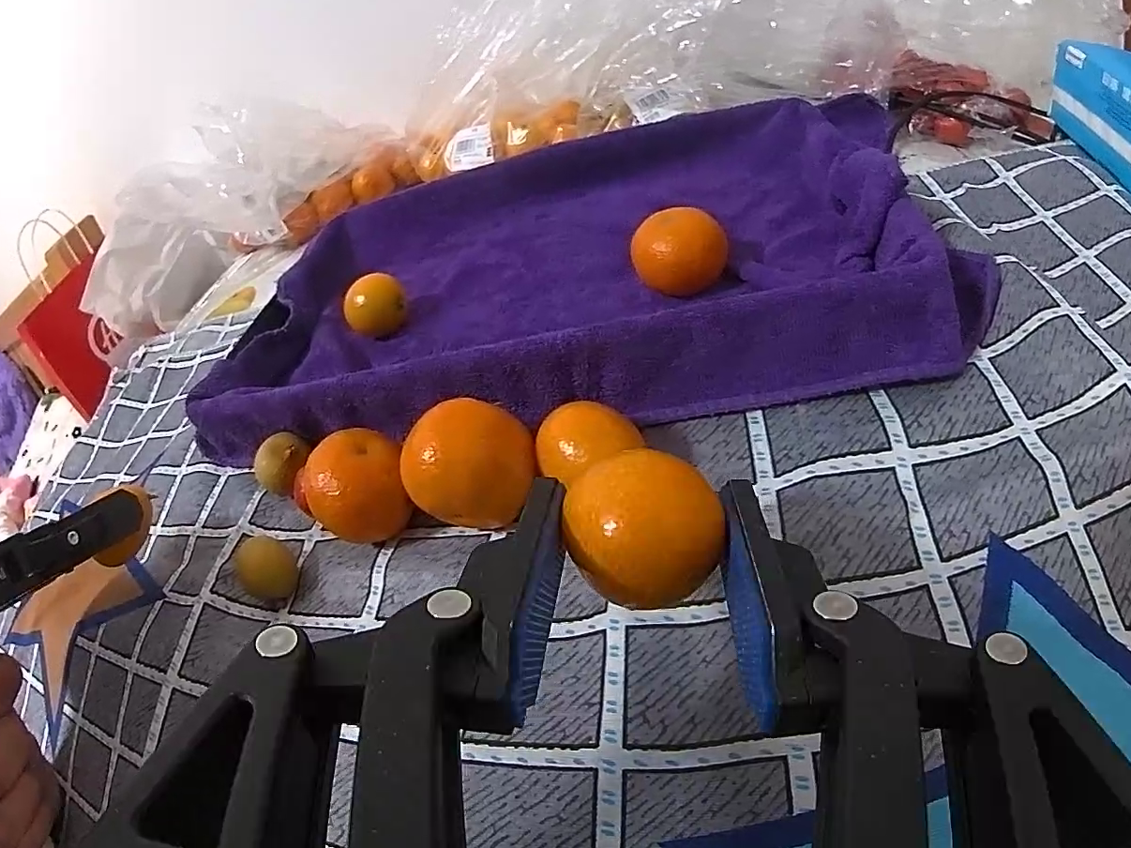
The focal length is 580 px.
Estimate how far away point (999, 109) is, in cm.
31.0
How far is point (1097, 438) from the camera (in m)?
0.13
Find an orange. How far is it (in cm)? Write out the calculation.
Location: (643, 524)
Edge pixels: (583, 573), (705, 481)
Apparent size = sqrt((705 - 583)^2 + (573 - 481)^2) = 153 px
Physical size: about 2.8 cm
Depth = focal length * physical size / apparent size = 580 * 2.8 / 153 = 10.6 cm
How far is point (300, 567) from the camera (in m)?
0.18
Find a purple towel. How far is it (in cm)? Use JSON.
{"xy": [842, 292], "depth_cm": 17.2}
